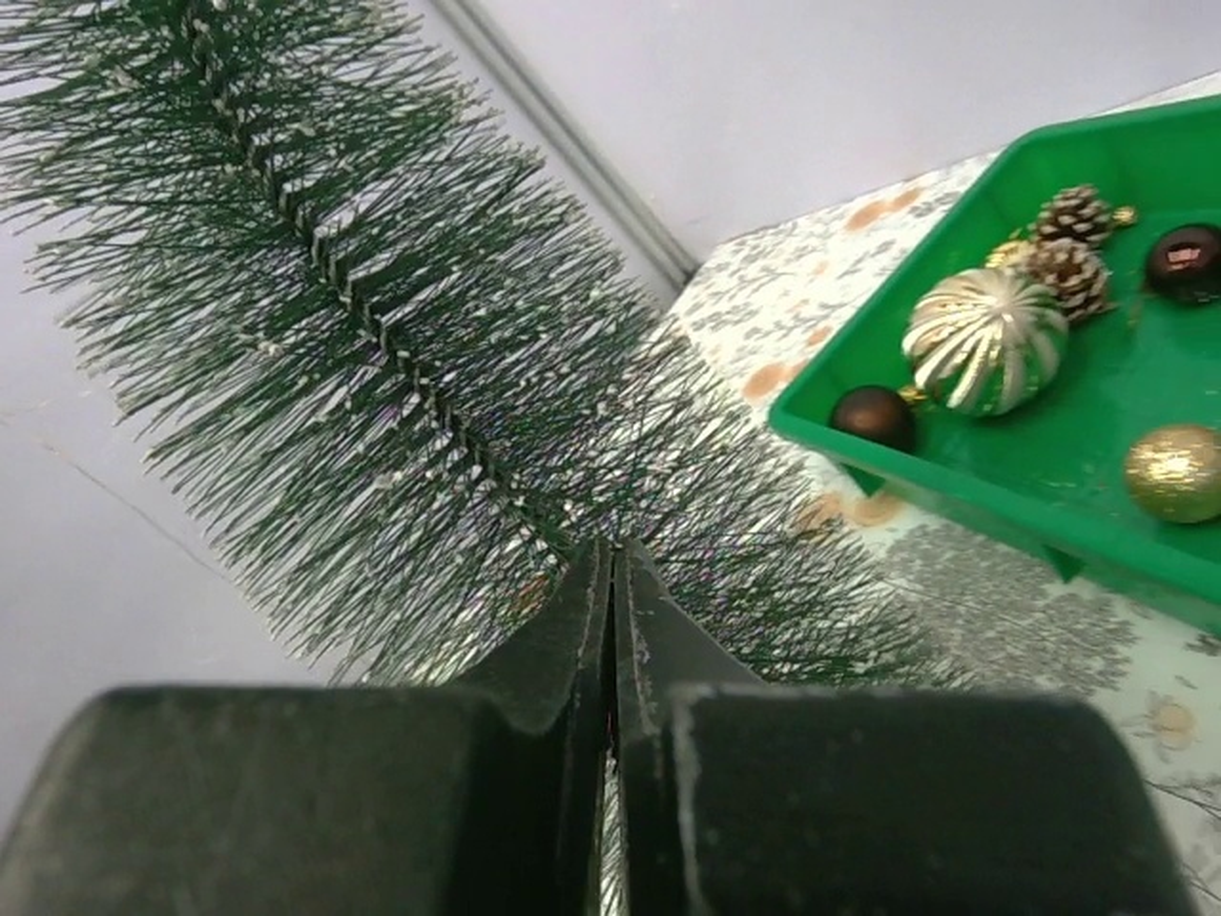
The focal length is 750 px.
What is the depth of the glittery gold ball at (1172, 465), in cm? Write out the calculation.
Real size ≈ 3.6 cm
Endpoints: (1172, 426), (1172, 521)
Size in pixels = 521 − 426 = 95 px
Depth = focal length × real size / size in pixels = 750 × 3.6 / 95 = 28.4 cm
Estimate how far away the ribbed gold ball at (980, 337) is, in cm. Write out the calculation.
Real size ≈ 7.4 cm
Endpoints: (912, 312), (1059, 366)
Size in pixels = √((1059 − 912)² + (366 − 312)²) = 157 px
Depth = focal length × real size / size in pixels = 750 × 7.4 / 157 = 35.4 cm
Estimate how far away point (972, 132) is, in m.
0.592
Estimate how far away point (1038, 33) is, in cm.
50.6
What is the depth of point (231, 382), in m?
0.155
